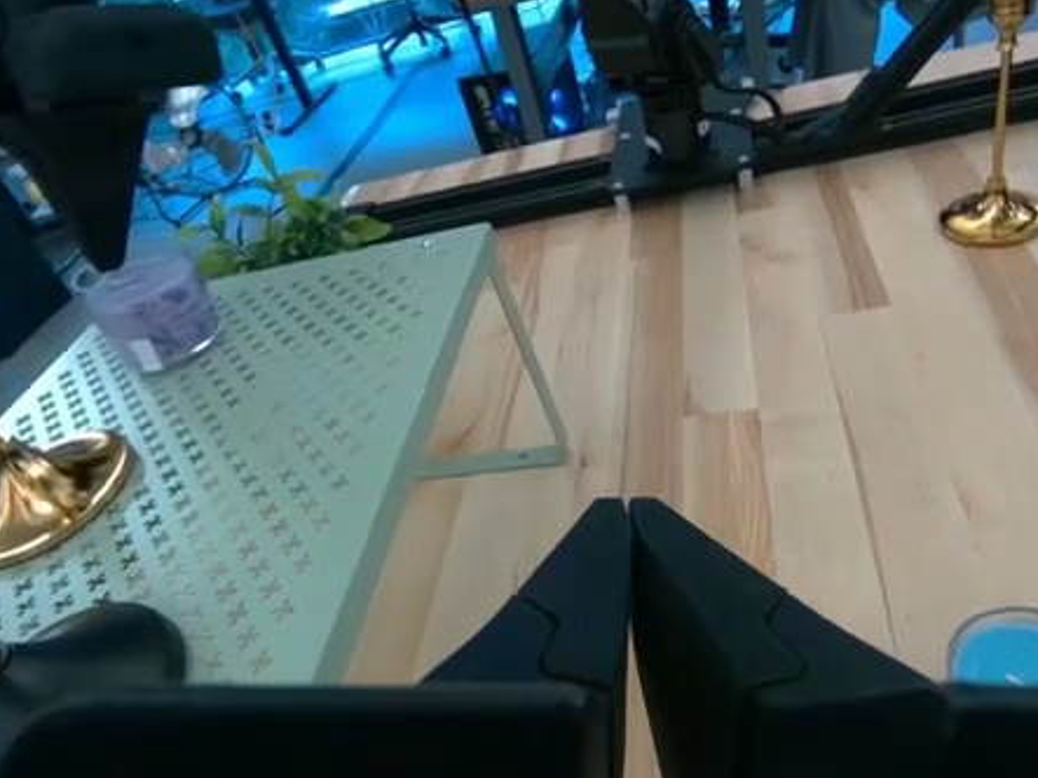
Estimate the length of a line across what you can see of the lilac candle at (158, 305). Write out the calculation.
Real size ≈ 4.7 cm
Edge pixels: (105, 332), (203, 283)
Apparent size = √((203 − 105)² + (332 − 283)²) = 110 px
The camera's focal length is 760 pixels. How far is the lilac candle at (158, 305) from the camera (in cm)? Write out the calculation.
Depth = focal length × real size / apparent size = 760 × 4.7 / 110 = 32.5 cm
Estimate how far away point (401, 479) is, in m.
0.256
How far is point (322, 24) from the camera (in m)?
4.088
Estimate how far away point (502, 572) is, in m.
0.414
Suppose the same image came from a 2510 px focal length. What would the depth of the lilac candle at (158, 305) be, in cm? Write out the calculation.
Depth = focal length × real size / apparent size = 2510 × 4.7 / 110 = 107.2 cm
